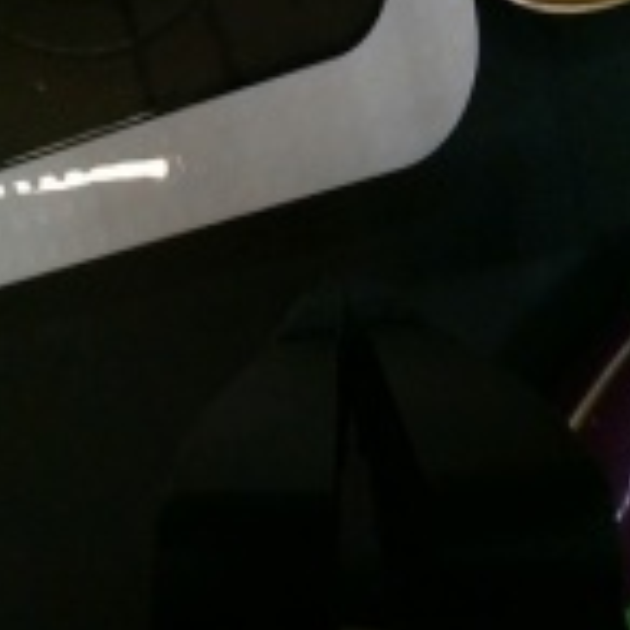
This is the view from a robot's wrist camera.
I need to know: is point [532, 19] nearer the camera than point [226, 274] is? yes
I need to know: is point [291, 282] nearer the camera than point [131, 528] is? yes
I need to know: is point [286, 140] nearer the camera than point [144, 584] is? yes
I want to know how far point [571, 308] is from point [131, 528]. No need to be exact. The 3D distance between point [571, 308] and point [131, 528] comes to 133 millimetres.
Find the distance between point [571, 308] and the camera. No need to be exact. The depth of point [571, 308] is 169 millimetres.
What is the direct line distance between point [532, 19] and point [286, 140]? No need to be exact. Between point [532, 19] and point [286, 140], the distance is 60 millimetres.
